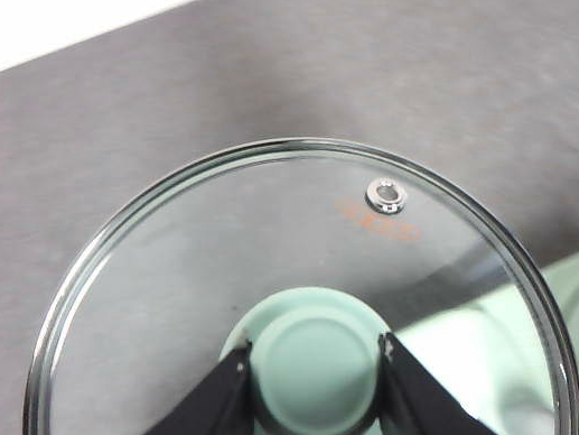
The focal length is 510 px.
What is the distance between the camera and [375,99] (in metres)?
0.45

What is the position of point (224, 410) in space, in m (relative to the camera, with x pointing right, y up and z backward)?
(-0.011, -0.034, -0.089)

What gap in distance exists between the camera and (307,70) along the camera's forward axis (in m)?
0.47

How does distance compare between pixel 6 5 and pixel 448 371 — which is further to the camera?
pixel 6 5

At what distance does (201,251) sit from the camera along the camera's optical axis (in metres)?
0.17

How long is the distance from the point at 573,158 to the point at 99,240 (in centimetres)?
39.7

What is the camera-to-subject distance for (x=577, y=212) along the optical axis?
399 mm

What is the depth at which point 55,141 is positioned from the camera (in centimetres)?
46.3

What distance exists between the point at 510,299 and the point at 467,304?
0.045 feet

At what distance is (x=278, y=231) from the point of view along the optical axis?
0.17 m

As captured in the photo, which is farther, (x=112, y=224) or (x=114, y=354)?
(x=114, y=354)

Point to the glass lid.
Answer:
(231,253)

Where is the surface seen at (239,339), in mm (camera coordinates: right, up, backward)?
(-11, -27, -115)

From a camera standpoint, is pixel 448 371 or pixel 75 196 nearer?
pixel 448 371

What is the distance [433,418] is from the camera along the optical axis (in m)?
0.08

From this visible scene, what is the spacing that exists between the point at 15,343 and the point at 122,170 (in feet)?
0.52

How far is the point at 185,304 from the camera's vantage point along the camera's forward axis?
1.267ft

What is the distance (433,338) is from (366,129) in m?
0.30
